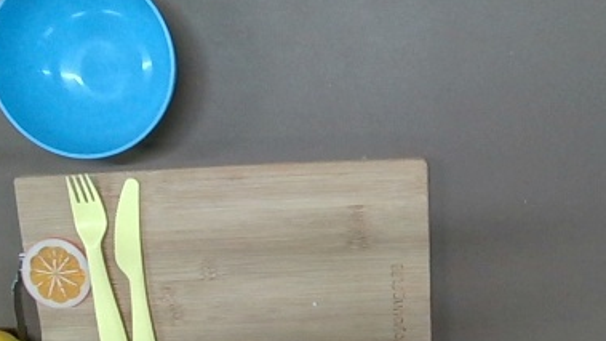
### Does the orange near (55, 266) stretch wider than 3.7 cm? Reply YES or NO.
YES

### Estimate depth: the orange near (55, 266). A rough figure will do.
50 cm

